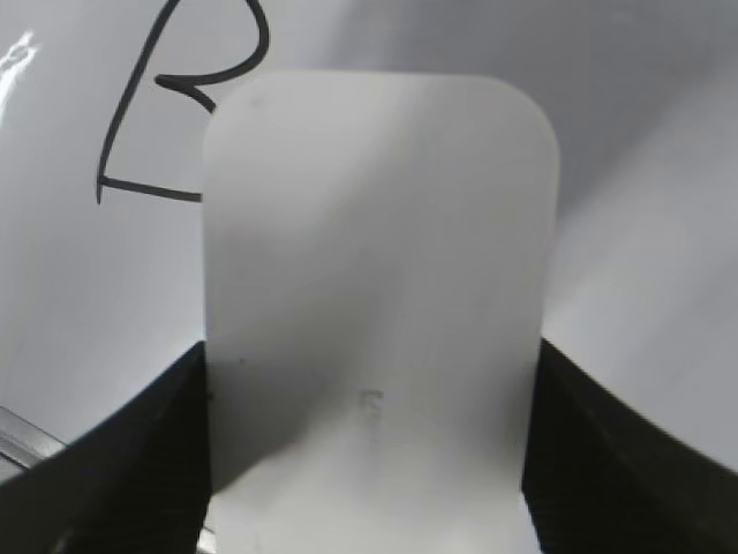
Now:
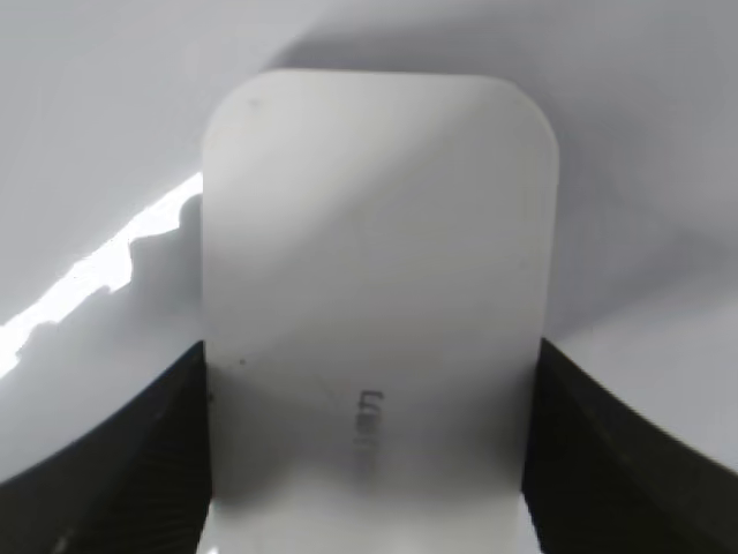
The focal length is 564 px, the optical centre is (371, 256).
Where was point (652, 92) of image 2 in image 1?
out of view
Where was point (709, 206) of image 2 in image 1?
out of view
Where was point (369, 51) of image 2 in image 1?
out of view
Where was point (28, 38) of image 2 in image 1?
out of view
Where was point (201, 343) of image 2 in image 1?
on the gripper
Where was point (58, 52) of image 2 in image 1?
out of view
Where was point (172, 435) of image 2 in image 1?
on the gripper
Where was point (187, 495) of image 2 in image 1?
on the gripper
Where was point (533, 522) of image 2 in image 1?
on the gripper
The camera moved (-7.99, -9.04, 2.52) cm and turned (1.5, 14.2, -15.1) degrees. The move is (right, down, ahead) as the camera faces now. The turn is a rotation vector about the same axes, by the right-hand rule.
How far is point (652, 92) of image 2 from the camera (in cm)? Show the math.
Same point in image 1: out of view, so can't triangulate
Depth by eye ≈ 13.4 cm
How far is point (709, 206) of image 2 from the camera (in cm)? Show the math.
Same point in image 1: out of view, so can't triangulate
Depth by eye ≈ 14.4 cm
